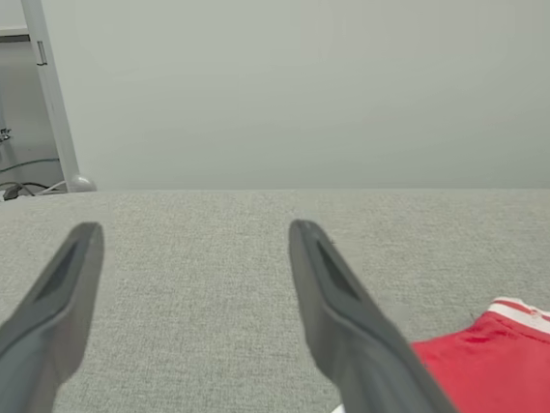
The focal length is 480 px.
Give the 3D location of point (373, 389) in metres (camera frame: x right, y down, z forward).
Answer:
(0.014, 0.027, 0.073)

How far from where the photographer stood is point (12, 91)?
1.91 m

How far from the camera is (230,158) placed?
0.67 metres

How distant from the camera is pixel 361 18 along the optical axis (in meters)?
0.57

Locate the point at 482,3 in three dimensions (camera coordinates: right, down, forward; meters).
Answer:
(0.220, -0.220, 0.558)

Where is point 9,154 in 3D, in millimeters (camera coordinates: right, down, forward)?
(-830, -167, 1354)

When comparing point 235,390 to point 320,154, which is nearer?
point 235,390

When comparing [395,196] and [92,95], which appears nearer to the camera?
[395,196]

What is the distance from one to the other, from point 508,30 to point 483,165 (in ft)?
0.55

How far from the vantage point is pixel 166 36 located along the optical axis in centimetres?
58.0

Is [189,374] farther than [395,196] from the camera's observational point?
No

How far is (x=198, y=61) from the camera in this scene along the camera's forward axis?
598 millimetres

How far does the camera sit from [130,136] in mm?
660

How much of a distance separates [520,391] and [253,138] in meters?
0.47

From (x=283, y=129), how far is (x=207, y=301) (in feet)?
1.27

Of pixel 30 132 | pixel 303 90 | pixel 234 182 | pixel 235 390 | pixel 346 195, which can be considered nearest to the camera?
pixel 235 390

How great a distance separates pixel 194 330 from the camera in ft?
0.90

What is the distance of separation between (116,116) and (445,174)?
17.69 inches

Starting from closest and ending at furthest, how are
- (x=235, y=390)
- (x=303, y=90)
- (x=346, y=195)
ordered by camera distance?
(x=235, y=390) → (x=346, y=195) → (x=303, y=90)

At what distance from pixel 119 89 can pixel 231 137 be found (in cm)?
16.9

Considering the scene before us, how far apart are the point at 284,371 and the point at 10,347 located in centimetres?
20.5

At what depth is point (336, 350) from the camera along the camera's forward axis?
0.08 metres

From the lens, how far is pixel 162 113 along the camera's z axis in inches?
25.15
